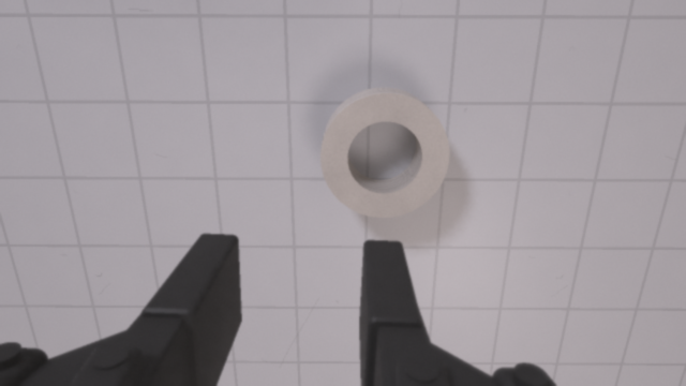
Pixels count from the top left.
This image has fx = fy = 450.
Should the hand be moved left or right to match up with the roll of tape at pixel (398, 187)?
right
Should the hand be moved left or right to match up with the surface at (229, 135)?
left
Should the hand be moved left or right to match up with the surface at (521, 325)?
right
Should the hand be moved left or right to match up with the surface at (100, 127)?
left
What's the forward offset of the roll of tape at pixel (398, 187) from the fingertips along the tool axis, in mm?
95
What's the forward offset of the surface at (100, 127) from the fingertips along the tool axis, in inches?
4.2
